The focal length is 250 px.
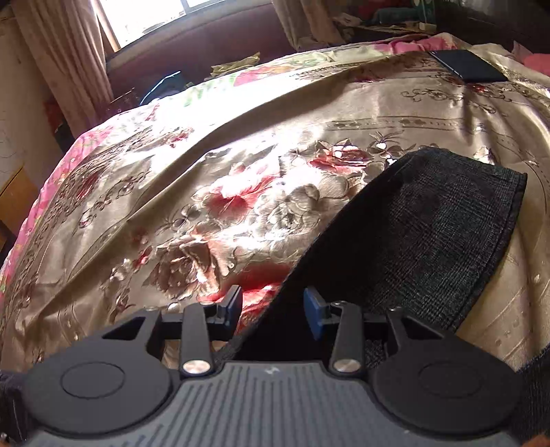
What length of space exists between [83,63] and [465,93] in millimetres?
2355

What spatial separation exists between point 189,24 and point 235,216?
1.986 m

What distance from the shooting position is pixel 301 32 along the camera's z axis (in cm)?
139.1

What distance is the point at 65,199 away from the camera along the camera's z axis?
1.724 feet

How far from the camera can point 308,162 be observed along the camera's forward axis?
1.021 ft

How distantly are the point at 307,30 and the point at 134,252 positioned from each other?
185.4 cm

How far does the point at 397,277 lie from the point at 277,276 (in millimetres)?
107

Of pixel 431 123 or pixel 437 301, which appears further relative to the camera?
pixel 431 123

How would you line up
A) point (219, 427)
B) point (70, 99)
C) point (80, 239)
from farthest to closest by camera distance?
1. point (70, 99)
2. point (80, 239)
3. point (219, 427)

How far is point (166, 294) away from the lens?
0.791 ft

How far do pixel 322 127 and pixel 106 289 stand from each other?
0.383m

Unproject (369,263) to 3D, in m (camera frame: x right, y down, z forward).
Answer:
(0.063, 0.021, 0.157)

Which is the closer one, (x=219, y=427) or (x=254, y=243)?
(x=219, y=427)

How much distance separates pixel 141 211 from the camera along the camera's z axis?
1.136 feet

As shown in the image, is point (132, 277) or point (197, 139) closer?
point (132, 277)

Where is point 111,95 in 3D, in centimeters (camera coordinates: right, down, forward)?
(-127.4, -108.0, 153.5)

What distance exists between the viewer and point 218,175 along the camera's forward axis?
1.144ft

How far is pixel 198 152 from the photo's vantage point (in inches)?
16.03

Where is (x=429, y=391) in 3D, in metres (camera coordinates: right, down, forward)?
(0.037, 0.037, 0.042)

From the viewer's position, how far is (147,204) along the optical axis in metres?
0.352

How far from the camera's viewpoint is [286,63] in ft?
2.338

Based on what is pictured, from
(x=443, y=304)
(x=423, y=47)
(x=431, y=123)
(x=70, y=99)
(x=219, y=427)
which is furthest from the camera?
(x=70, y=99)

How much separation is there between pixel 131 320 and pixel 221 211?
0.764 feet
